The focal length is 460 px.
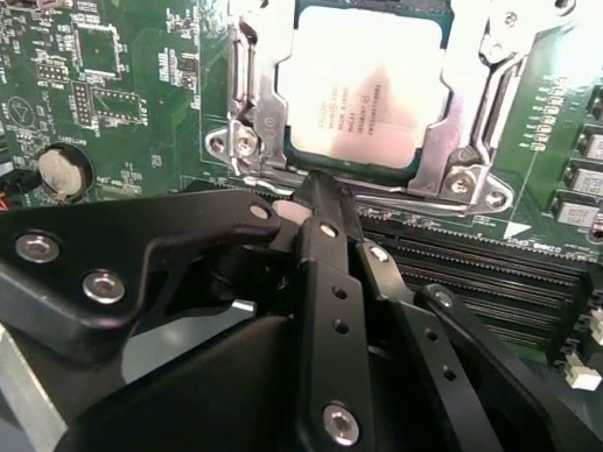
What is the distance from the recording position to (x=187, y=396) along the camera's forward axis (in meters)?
0.065

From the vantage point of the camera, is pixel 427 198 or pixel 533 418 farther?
pixel 427 198

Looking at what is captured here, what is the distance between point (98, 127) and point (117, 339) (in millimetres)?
130

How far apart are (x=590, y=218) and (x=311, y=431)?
0.117 meters

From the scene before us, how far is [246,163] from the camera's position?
0.160 m

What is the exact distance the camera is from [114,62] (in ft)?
0.521

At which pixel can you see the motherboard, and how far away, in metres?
(107,75), 0.162 metres

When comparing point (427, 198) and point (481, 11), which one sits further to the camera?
point (427, 198)

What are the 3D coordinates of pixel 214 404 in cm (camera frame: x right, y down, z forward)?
(-1.2, 2.6, 6.6)

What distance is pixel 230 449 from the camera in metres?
0.061

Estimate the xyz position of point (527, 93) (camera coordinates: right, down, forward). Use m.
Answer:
(0.064, -0.037, 0.130)

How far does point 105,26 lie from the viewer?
0.503ft

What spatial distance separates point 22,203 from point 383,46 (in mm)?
172

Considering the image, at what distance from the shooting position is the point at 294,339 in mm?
81

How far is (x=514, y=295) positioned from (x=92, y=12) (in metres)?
0.173

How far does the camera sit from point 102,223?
0.081 meters

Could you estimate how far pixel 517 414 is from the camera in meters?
0.094

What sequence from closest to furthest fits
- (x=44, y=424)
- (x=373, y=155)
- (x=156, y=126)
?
(x=44, y=424) → (x=373, y=155) → (x=156, y=126)
